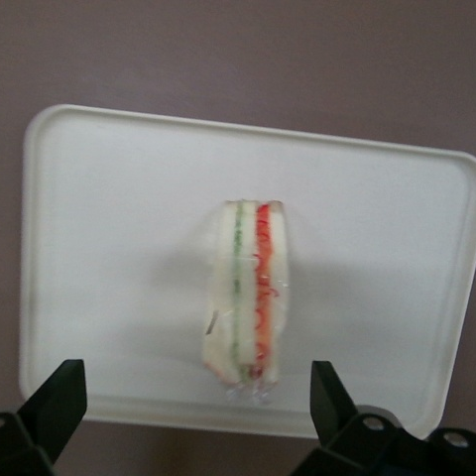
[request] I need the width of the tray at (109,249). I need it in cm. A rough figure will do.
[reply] About 27 cm.
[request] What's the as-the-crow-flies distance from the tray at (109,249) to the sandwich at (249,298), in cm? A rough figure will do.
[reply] About 13 cm.
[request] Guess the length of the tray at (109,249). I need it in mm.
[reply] About 388 mm.
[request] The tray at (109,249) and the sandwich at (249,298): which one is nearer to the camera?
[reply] The sandwich.
